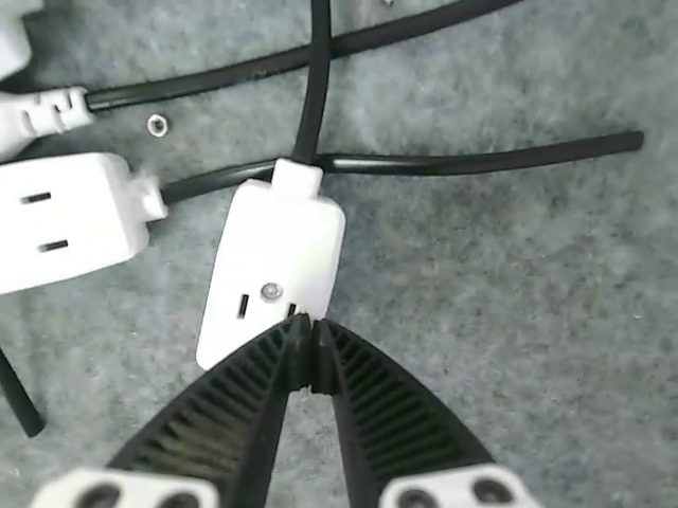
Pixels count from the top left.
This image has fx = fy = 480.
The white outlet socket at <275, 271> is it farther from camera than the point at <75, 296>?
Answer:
no
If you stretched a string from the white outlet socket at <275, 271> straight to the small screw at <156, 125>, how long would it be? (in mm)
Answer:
54 mm
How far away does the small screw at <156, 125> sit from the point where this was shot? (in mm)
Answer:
133 mm
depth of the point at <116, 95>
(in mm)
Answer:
130 mm
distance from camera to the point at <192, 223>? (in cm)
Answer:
13.9 cm
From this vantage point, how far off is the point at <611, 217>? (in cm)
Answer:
13.9 cm
